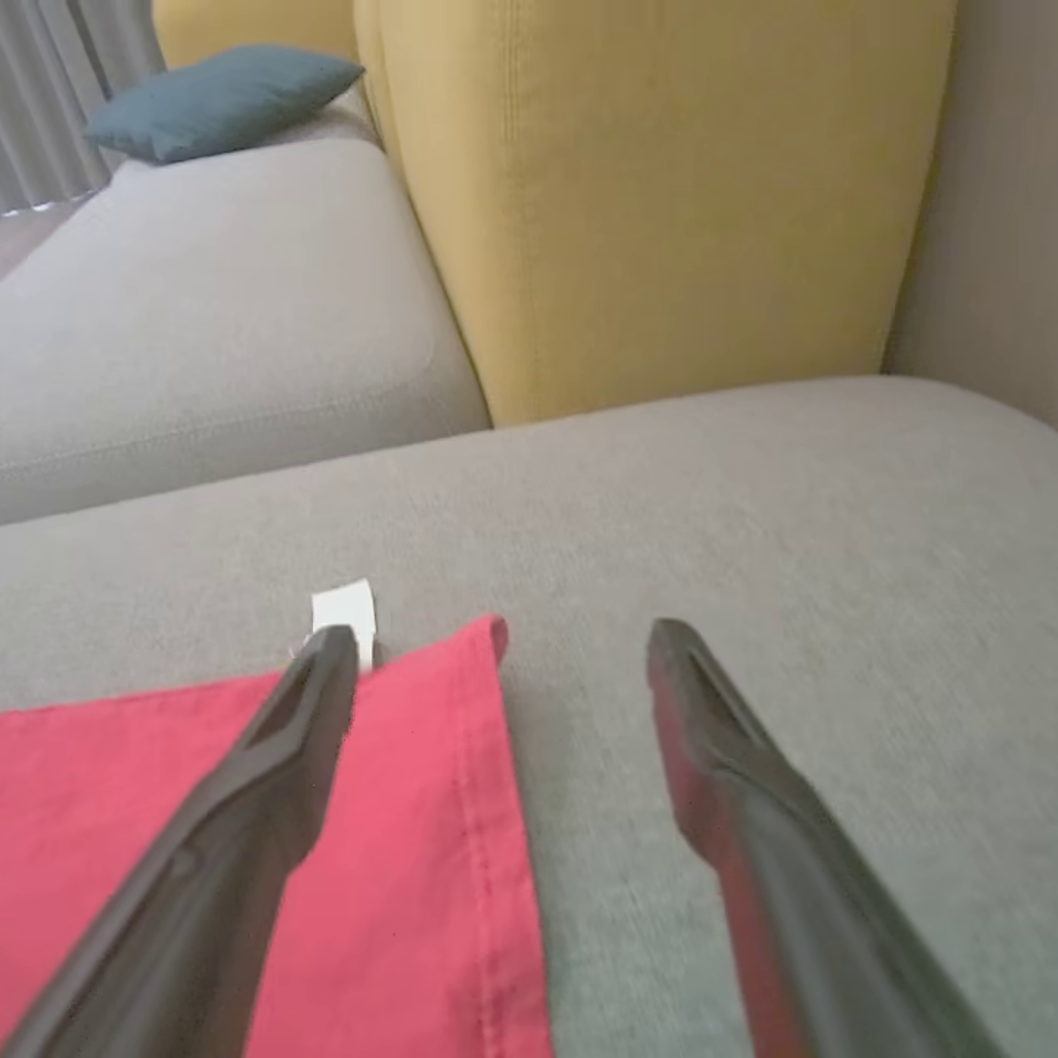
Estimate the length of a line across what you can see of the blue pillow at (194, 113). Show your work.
Physical span ≈ 53.3 cm
Edges: (104, 146), (343, 60)
Apparent span = √((343 − 104)² + (146 − 60)²) = 254 px
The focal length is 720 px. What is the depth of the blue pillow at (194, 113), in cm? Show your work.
Depth = focal length × physical span ÷ apparent span = 720 × 53.3 ÷ 254 = 151.1 cm
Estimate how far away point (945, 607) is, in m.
0.274
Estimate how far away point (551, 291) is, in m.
0.490
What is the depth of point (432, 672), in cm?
24.8
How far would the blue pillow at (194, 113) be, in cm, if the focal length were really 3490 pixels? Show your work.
Depth = focal length × physical span ÷ apparent span = 3490 × 53.3 ÷ 254 = 732.4 cm
